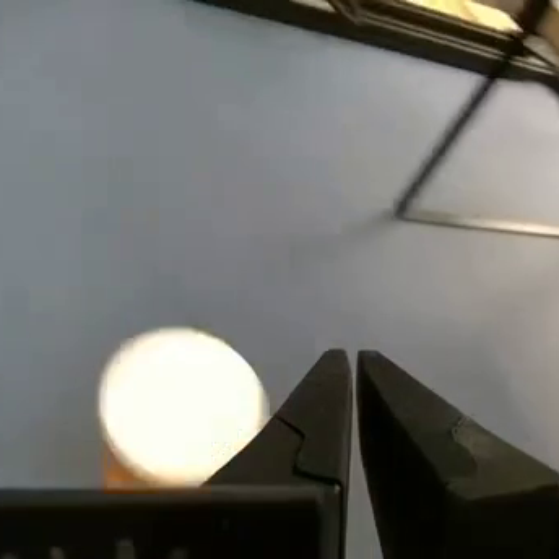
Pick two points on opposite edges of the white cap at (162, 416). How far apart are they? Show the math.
Real span ≈ 4.5 cm
Opposite edges: (118, 461), (231, 348)
Apparent span = √((231 - 118)² + (461 - 348)²) = 160 px
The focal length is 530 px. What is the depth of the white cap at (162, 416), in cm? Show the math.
Depth = focal length × real span / apparent span = 530 × 4.5 / 160 = 14.9 cm
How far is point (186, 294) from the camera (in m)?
0.250
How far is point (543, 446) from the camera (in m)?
0.273
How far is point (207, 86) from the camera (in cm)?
35.7
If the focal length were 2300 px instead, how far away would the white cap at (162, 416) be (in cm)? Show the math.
Depth = focal length × real span / apparent span = 2300 × 4.5 / 160 = 64.7 cm
